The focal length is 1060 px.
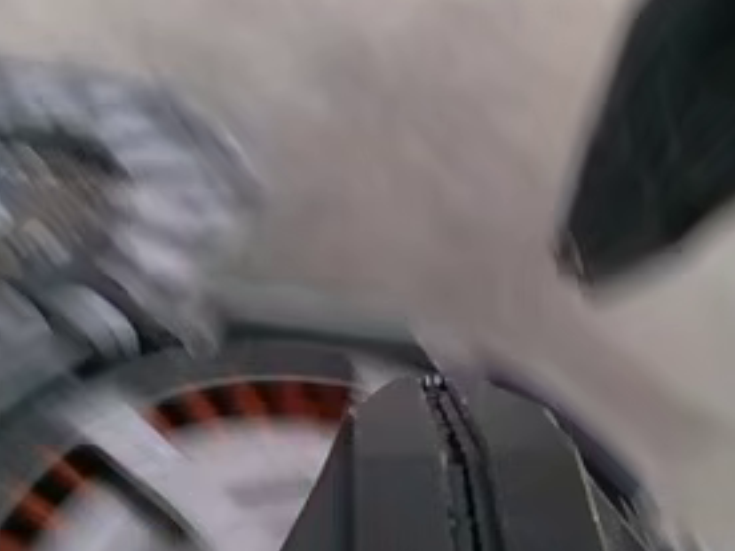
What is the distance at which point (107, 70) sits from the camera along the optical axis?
8.04 inches

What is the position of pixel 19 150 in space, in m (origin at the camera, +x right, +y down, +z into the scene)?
(-0.060, -0.022, 0.181)

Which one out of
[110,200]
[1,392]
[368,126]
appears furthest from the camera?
[368,126]

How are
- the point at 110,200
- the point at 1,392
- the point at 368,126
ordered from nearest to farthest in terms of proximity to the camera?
the point at 1,392
the point at 110,200
the point at 368,126

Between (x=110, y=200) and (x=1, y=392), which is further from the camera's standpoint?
(x=110, y=200)

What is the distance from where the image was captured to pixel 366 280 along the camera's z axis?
0.599ft

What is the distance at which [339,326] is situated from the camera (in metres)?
0.146

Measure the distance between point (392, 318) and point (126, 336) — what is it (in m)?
0.056

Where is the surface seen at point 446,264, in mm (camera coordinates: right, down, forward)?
(14, -2, 191)

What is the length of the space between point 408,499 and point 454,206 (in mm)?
134

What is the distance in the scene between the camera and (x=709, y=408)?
184mm

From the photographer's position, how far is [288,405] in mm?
135

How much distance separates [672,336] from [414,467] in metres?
0.128

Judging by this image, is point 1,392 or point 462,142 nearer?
point 1,392

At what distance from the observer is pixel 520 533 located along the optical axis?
6.9 centimetres

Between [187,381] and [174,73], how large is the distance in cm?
9.5

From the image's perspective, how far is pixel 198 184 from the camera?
0.612 ft

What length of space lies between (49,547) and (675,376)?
11.7 cm

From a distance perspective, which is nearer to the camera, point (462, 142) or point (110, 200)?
point (110, 200)

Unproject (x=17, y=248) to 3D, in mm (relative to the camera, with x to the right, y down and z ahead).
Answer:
(-55, -4, 164)

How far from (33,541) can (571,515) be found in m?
0.067

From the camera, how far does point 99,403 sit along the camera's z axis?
12.6 cm

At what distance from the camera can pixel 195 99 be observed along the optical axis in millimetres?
205
